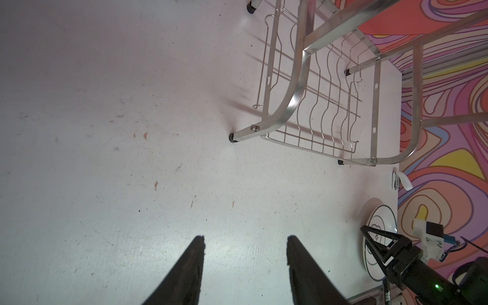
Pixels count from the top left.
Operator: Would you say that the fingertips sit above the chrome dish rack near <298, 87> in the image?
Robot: No
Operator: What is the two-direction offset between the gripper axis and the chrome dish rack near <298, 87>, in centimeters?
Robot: Right 5.3 cm / up 6.4 cm
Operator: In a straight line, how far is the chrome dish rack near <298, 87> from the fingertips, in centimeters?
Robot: Roughly 13.9 cm
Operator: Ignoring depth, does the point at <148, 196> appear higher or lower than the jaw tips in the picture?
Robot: Higher
